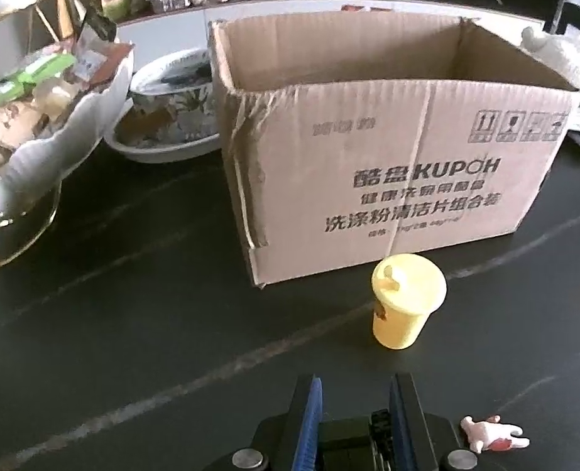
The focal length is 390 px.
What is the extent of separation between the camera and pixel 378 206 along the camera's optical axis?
9.52 inches

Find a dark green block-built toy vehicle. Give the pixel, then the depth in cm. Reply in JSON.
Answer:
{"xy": [353, 446], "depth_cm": 10.2}

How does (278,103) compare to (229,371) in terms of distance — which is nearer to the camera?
(278,103)

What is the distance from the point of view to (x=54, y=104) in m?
0.294

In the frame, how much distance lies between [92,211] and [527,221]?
16.72 inches

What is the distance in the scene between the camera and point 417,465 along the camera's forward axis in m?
0.069

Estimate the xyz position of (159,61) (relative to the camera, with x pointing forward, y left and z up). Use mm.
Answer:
(448, 175, 227)

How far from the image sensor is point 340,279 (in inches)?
11.06

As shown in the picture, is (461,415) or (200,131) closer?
(461,415)

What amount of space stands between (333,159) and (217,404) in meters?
0.160

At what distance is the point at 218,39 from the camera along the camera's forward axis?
245 mm

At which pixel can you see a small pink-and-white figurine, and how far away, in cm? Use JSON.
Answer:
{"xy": [493, 432], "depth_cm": 17.7}

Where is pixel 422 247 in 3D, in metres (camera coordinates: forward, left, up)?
(0.288, -0.102, -0.008)

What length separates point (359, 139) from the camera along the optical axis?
7.84 inches

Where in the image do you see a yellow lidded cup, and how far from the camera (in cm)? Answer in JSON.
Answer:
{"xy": [407, 309], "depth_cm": 19.7}

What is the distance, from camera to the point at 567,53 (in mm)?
402

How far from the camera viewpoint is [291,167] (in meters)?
0.205

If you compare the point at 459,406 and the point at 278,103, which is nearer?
the point at 278,103

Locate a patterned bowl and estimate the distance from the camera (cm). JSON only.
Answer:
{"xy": [164, 114], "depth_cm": 38.0}

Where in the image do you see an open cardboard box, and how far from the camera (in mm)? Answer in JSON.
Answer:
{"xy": [390, 151], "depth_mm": 209}

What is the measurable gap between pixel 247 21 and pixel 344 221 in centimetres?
17.6

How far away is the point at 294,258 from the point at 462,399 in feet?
0.475
